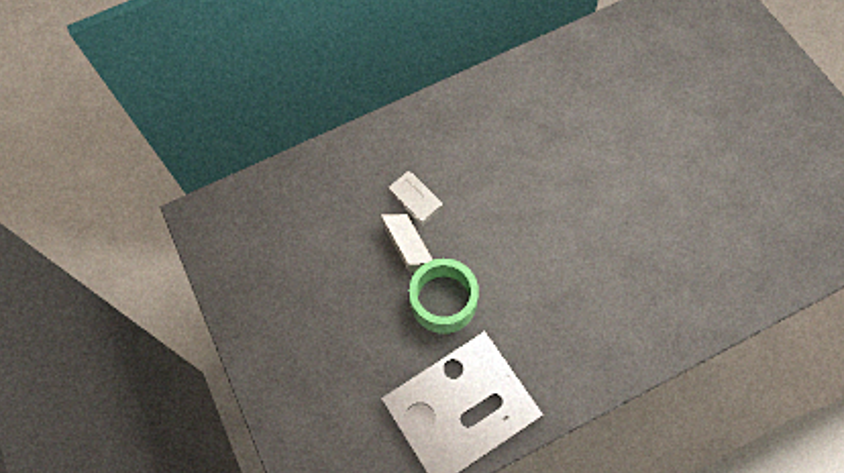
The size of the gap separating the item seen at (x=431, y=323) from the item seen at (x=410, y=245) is 1.2 cm.
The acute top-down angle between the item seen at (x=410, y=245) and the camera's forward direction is 24 degrees.
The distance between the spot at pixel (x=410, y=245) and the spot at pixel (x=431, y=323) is 12.9 cm.
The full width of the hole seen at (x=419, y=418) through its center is 4.2 cm.
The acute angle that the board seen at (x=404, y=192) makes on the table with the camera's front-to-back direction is 38 degrees.
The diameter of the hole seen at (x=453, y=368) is 2.8 cm.
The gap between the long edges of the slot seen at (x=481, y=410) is 2.1 cm.
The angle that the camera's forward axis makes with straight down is 23 degrees.
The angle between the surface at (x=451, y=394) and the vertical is 90 degrees.
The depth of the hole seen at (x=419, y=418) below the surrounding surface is 1.0 cm.
